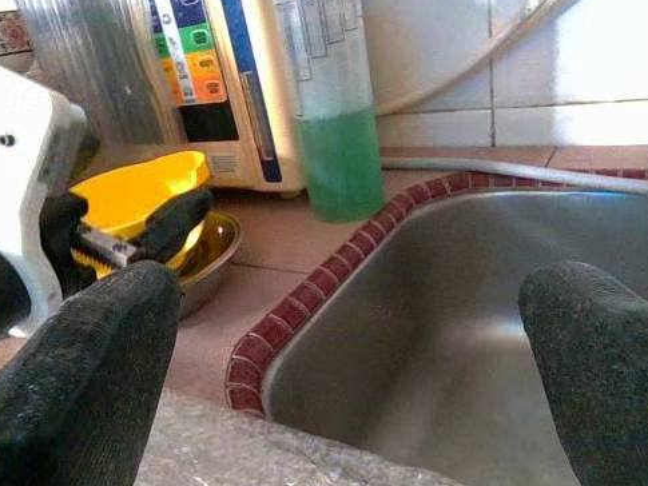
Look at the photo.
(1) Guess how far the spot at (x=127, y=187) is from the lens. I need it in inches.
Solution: 16.2in.
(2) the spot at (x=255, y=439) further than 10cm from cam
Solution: yes
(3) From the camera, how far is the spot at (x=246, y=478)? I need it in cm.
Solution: Looks like 17.7cm.
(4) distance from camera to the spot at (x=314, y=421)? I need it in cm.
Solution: It's about 32.6cm away.
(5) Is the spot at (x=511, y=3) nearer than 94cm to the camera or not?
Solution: yes
